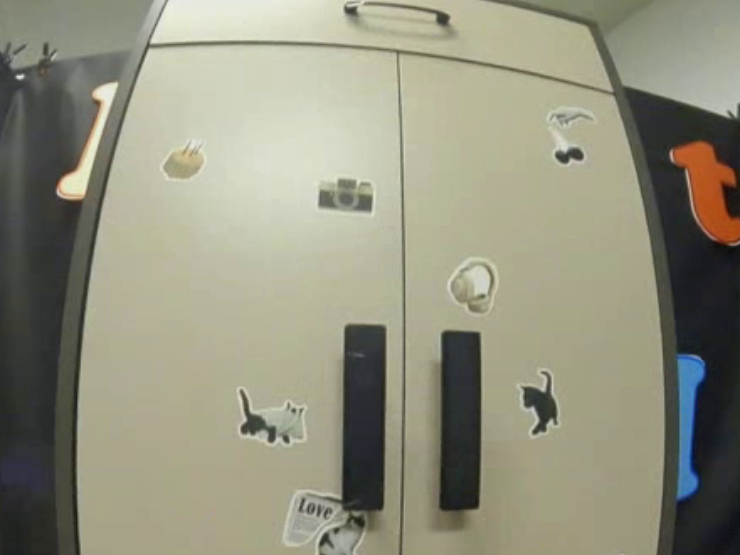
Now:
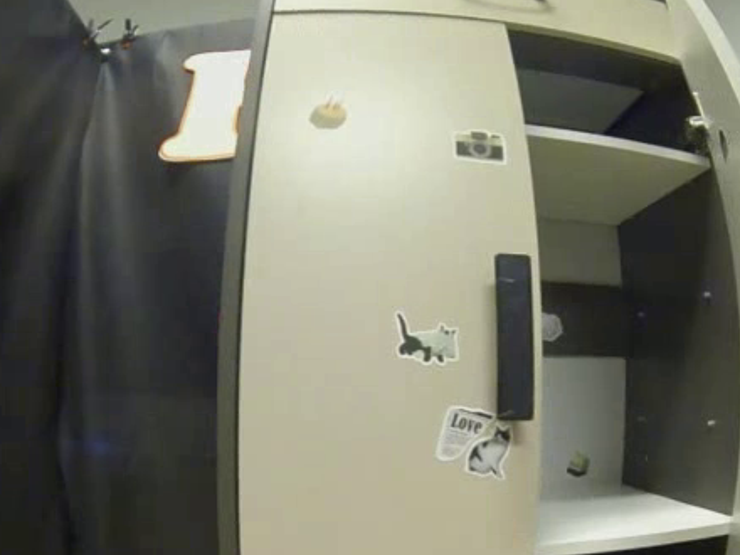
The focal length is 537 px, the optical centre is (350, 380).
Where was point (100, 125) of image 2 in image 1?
[5, 157]
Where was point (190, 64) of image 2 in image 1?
[99, 94]
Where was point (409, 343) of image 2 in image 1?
[252, 422]
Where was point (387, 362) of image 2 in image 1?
[229, 441]
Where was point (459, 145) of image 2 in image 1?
[324, 195]
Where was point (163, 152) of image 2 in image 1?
[60, 188]
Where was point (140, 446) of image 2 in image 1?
[31, 494]
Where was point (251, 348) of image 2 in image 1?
[89, 422]
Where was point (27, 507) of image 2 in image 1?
out of view
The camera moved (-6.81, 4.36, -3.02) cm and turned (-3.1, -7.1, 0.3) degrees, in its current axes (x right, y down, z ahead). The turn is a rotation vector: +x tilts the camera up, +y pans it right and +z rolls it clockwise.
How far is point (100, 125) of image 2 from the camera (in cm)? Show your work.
Match in image 1: (5, 157)
Lens distortion: too large to triangulate
Estimated depth ≈ 86.7 cm
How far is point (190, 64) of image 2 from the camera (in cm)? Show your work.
Match in image 1: (99, 94)
Lens distortion: too large to triangulate
Estimated depth ≈ 84.7 cm
